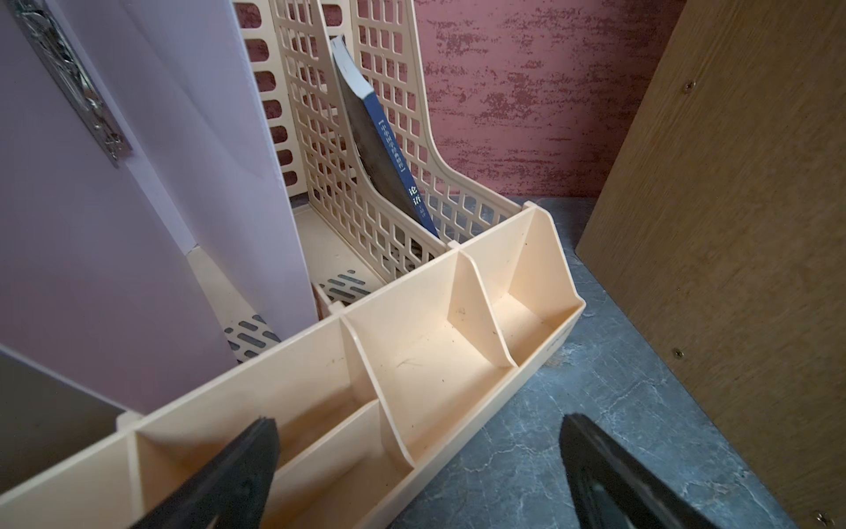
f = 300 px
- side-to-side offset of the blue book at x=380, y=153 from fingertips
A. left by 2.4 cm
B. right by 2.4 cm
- A
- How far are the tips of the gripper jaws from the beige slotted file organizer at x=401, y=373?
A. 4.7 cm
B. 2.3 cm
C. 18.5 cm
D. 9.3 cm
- D
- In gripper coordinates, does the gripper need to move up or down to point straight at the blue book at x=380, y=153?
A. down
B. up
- B
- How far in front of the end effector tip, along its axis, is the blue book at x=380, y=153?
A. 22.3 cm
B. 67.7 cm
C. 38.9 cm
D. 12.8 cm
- D
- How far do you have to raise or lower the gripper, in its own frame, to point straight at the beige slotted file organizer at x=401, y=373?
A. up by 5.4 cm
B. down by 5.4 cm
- B
